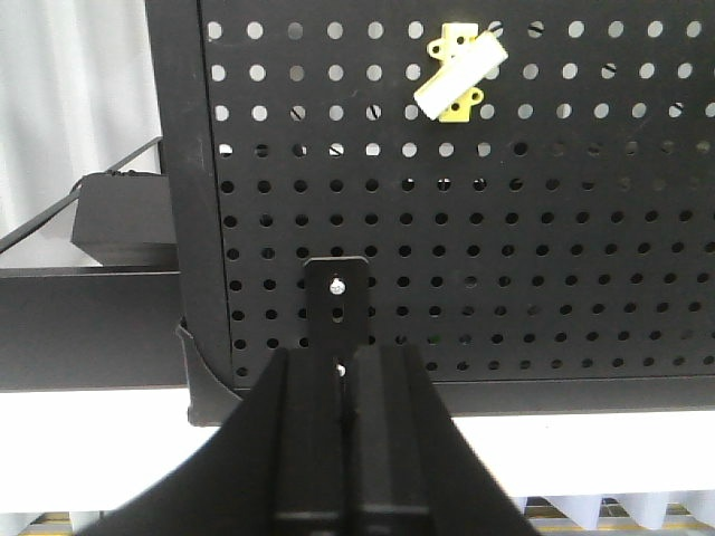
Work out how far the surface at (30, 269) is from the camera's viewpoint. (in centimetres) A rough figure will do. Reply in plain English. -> Approximately 29 cm.
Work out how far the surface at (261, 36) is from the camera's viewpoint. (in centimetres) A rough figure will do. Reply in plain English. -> Approximately 22 cm.
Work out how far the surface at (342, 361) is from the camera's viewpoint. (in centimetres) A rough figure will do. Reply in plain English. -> Approximately 27 cm.
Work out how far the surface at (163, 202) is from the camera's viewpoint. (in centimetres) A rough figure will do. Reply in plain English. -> Approximately 30 cm.
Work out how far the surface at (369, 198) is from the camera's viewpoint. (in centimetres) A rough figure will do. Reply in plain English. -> Approximately 24 cm.
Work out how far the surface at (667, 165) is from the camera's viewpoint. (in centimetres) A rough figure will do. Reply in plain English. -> Approximately 24 cm.
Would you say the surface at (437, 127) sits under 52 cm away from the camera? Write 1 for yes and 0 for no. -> 1
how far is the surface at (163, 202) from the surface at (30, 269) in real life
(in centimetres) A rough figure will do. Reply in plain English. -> That's roughly 8 cm.
